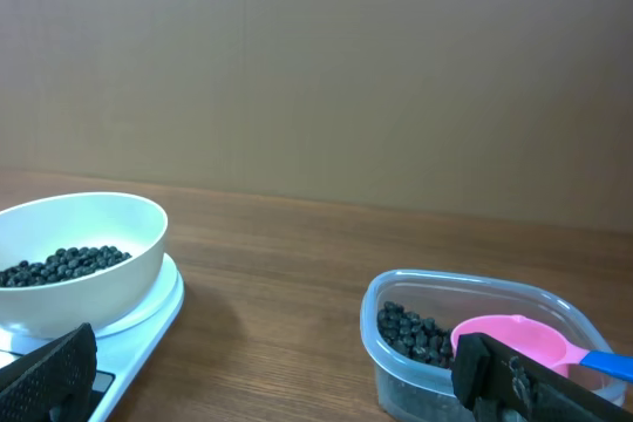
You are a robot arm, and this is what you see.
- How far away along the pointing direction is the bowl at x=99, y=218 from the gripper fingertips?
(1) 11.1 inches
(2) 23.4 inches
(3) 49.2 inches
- 1
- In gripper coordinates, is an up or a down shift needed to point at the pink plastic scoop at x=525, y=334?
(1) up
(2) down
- 2
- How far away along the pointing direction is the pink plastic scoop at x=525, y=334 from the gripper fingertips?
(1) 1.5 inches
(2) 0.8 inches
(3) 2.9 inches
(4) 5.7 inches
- 4
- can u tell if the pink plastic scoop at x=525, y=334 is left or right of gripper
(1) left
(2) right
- 2
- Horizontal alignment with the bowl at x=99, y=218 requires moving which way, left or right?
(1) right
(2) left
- 2
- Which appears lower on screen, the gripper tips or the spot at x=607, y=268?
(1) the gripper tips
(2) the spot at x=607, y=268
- 1
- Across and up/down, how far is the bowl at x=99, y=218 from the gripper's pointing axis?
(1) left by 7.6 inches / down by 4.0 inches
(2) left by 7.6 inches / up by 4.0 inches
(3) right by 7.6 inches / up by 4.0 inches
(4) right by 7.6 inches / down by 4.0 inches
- 1
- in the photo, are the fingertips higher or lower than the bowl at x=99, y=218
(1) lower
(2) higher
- 1
